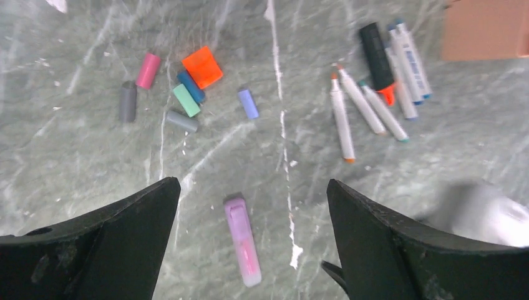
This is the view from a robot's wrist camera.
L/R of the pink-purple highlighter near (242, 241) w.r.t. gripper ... left
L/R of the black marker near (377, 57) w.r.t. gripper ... right
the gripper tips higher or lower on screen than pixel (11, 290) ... higher
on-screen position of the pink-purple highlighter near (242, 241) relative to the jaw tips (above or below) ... below
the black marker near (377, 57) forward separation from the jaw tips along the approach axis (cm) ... 19
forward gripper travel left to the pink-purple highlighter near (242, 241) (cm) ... 3
